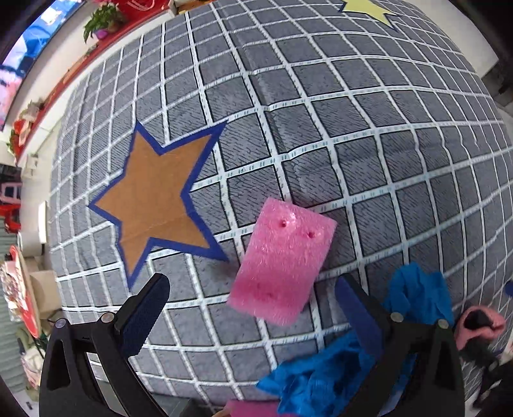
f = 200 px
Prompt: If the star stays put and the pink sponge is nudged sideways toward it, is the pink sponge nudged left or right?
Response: left

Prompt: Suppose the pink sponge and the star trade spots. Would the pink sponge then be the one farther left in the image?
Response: yes

